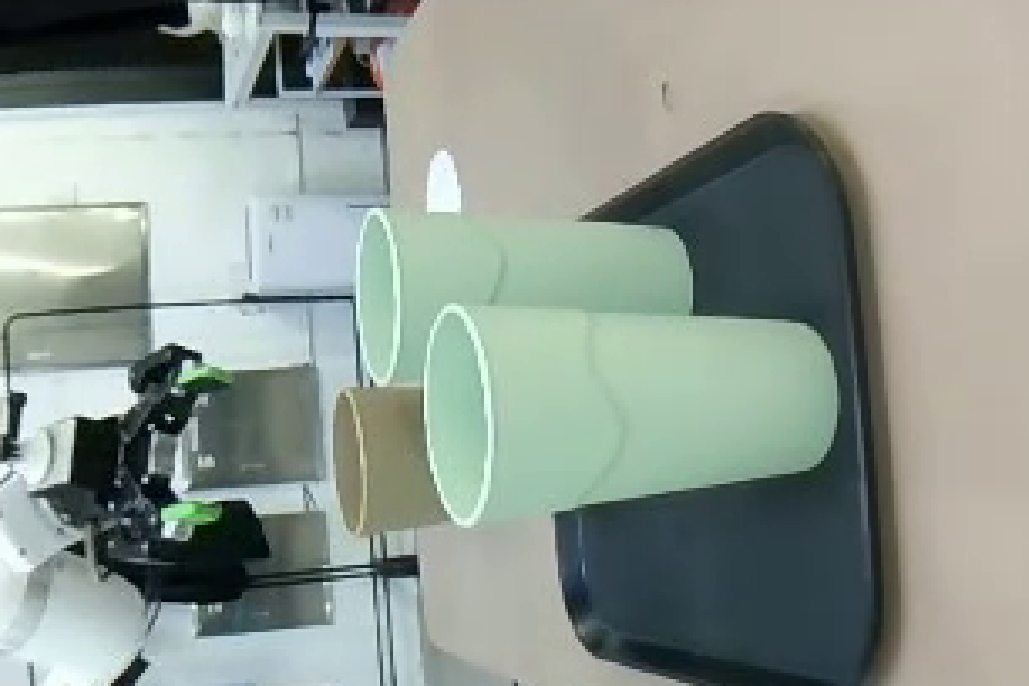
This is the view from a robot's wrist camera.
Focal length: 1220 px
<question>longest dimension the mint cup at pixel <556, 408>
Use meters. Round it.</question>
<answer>~0.17 meters</answer>
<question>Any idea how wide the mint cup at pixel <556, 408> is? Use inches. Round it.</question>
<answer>~3 inches</answer>
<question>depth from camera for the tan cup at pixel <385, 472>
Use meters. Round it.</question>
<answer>~0.67 meters</answer>
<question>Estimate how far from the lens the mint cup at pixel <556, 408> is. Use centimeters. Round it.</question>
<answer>~44 centimeters</answer>
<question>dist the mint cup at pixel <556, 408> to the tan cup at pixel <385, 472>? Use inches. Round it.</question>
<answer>~9 inches</answer>
